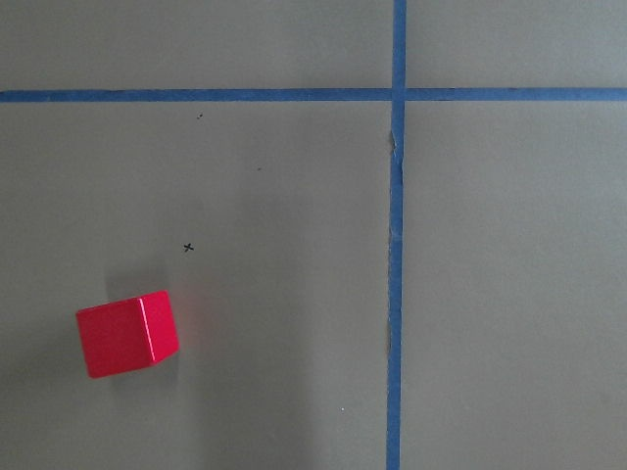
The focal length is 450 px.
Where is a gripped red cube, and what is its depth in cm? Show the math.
Location: (127, 335)
Endpoints: (120, 301), (136, 368)
Size in the image = √((136 − 120)² + (368 − 301)²) = 69 px
True size ≈ 4.8 cm
Depth = focal length × true size / size in the image = 450 × 4.8 / 69 = 31.3 cm
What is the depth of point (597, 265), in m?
0.345
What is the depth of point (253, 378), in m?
0.358
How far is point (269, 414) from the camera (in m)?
0.356
